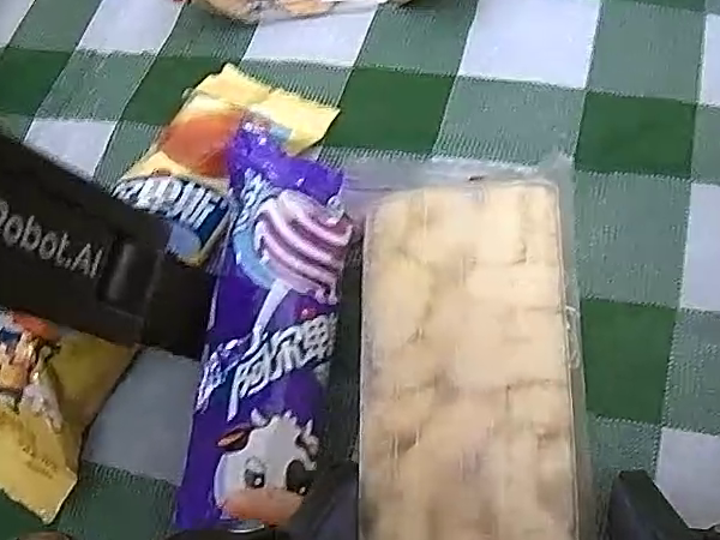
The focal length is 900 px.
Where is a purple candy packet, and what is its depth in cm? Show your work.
Pixel: (282, 259)
Endpoints: (208, 325), (332, 344)
Size in pixels = √((332 − 208)² + (344 − 325)²) = 125 px
True size ≈ 2.5 cm
Depth = focal length × true size / size in pixels = 900 × 2.5 / 125 = 18.0 cm
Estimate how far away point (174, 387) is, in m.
0.19
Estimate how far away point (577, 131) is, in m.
0.22
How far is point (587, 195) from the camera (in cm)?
20.6
